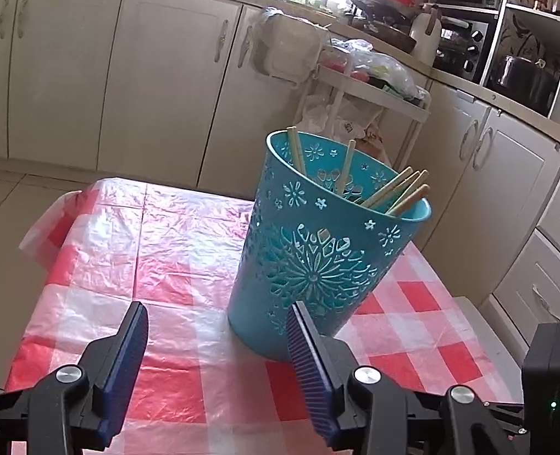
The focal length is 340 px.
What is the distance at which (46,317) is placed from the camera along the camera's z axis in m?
0.210

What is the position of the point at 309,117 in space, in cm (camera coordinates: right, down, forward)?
(9.6, -32.9, 98.4)

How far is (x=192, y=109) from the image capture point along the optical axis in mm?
1046

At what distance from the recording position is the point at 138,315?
0.341 ft

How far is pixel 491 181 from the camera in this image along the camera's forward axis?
87.9cm

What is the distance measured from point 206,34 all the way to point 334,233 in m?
0.972

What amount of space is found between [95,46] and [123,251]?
2.949 feet

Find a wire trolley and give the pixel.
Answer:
[371,98]

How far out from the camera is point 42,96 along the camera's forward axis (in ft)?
2.854

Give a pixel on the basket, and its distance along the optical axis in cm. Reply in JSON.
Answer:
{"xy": [327, 246], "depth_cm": 20.4}

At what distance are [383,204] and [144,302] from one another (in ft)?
0.728

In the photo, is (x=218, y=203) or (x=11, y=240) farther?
(x=11, y=240)

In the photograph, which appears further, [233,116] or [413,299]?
[233,116]

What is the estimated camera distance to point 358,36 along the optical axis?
1.005 metres

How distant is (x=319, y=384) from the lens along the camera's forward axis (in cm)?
8.2

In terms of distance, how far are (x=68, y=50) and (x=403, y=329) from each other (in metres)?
1.148

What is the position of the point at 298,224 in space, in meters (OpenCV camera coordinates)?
(0.011, -0.002, 0.206)

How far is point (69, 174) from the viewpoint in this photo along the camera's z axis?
3.473 ft

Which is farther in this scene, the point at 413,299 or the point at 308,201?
the point at 413,299
